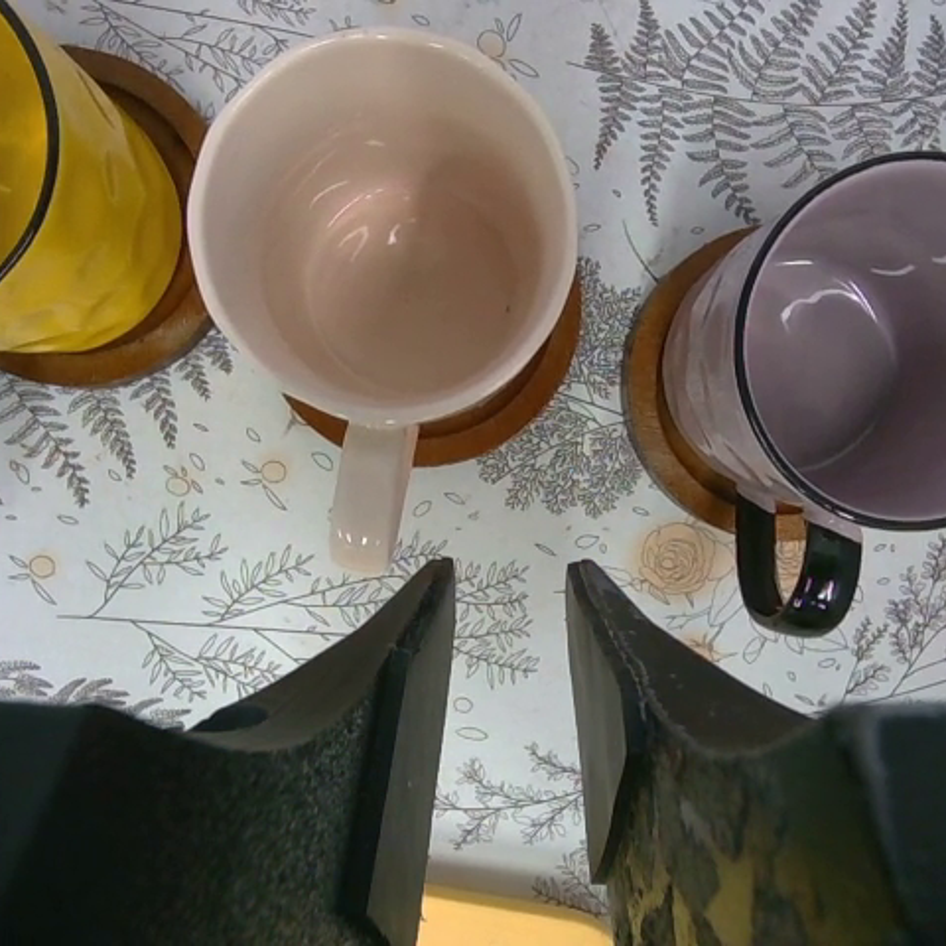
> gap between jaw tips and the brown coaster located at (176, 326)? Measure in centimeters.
Distance is 16.8 centimeters.
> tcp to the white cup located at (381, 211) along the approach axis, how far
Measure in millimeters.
Around 149 millimeters forward.
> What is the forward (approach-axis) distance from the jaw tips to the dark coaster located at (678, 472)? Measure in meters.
0.091 meters ahead.
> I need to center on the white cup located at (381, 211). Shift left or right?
Left, as far as I can tell.
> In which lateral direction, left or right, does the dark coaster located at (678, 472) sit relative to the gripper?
Should be right.
